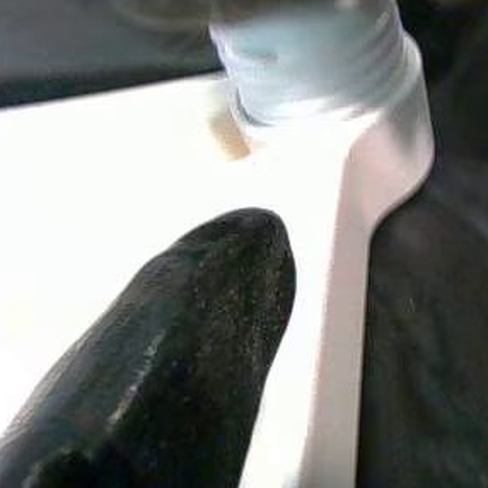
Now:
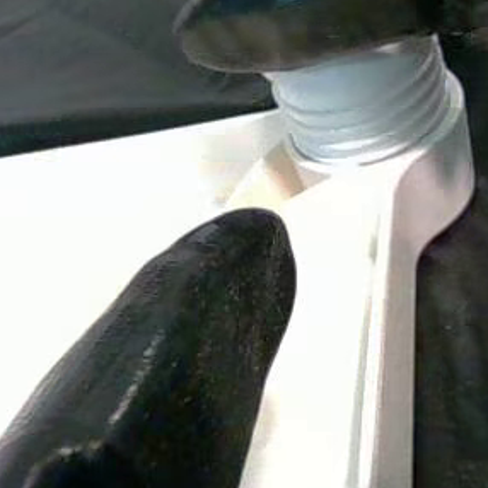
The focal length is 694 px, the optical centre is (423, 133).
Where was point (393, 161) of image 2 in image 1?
[345, 124]
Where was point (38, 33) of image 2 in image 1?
out of view
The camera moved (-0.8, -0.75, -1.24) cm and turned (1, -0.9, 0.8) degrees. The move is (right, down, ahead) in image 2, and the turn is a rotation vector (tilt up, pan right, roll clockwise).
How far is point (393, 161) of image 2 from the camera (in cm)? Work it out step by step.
Same point in image 1: (345, 124)
Lens distortion: small
With the camera's turn undone = (345, 124) rotated by (-1, 0.9, -0.8) degrees = (356, 137)
Disparity in x = 356 - 393 = -37 px
Pixels from centre = 356 - 423 = -67 px
Depth = (focal length * move right - pixels from centre * move ahead) / disparity = (694 * (-0.8) - (-67) * (-1.24)) / (-37) = (-555.2 - 83.08) / (-37) = -638.28 / (-37) = 17.3 cm
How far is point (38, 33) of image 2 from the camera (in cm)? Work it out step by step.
Same point in image 1: out of view, so can't triangulate
Estimated depth ~ 35.1 cm
